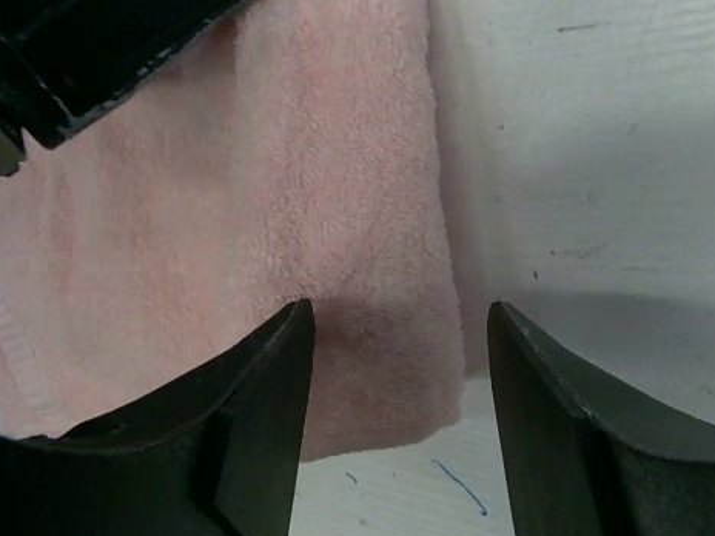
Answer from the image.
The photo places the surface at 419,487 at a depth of 21.1 cm.
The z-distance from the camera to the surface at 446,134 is 17.5 cm.
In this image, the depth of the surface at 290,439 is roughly 12.2 cm.
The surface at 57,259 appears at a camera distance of 26.0 cm.
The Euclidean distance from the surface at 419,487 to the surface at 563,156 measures 12.3 cm.
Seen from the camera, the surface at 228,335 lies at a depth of 17.3 cm.
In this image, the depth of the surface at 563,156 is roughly 15.8 cm.
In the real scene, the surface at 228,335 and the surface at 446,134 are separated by 8.4 cm, point to point.
